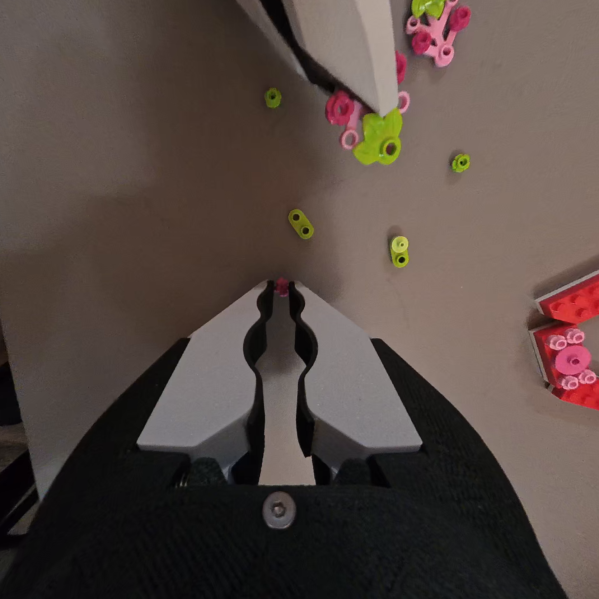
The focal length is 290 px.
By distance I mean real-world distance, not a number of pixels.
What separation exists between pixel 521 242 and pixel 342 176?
9.4cm

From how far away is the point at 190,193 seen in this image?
0.482ft

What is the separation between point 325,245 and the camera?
153mm

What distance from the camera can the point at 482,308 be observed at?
160 mm

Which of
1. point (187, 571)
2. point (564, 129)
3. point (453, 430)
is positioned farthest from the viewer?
point (564, 129)

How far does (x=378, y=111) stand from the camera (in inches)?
3.08

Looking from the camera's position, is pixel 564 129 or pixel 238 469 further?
pixel 238 469

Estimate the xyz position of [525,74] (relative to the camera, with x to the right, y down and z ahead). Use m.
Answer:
(0.096, -0.096, 0.135)

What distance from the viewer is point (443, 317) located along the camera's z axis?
162 mm

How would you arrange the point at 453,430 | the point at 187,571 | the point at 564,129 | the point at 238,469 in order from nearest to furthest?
the point at 187,571 < the point at 453,430 < the point at 564,129 < the point at 238,469

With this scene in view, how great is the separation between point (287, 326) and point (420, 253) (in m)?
0.080

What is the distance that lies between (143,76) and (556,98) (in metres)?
0.185

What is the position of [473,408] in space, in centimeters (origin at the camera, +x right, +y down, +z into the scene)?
(10.1, 6.5, 17.5)

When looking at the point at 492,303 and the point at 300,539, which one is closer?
the point at 300,539

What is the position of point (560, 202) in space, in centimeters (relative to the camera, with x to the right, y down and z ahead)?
(12.3, -4.5, 14.7)

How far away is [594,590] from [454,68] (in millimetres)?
343

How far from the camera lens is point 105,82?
13.5cm

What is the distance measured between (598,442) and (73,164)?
0.331m

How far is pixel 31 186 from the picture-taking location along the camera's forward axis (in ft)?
0.478

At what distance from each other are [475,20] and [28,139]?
21.3 centimetres

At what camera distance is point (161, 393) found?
74 mm

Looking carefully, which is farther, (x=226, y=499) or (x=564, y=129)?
(x=564, y=129)

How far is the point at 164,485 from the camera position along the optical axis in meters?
0.054
